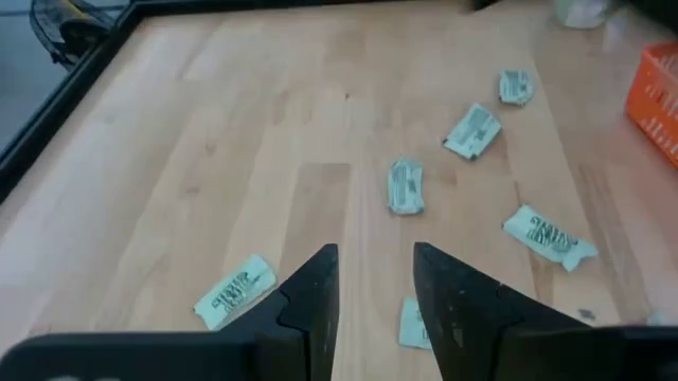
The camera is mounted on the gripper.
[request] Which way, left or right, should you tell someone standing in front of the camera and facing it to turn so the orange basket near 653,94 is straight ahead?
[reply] left
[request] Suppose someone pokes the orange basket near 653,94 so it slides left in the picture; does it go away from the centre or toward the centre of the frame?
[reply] toward the centre
